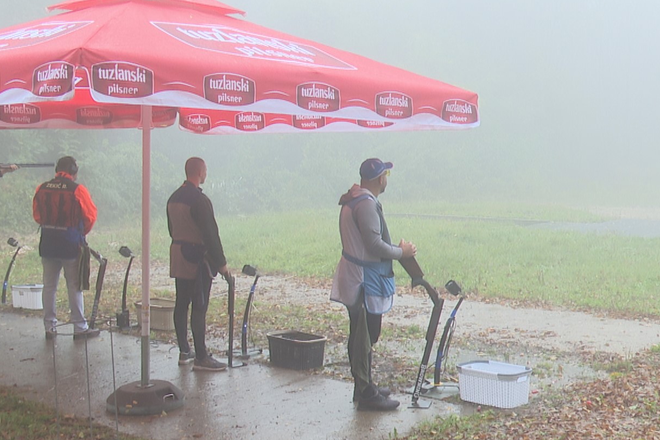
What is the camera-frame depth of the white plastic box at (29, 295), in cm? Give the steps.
Edges: (11, 297), (42, 297)
Physical size parallel to the image plane ≈ 34.8 cm
Size in pixels = 42 − 11 = 31 px
Focal length ≈ 820 px
Depth = focal length × physical size ÷ size in pixels = 820 × 34.8 ÷ 31 = 920.5 cm
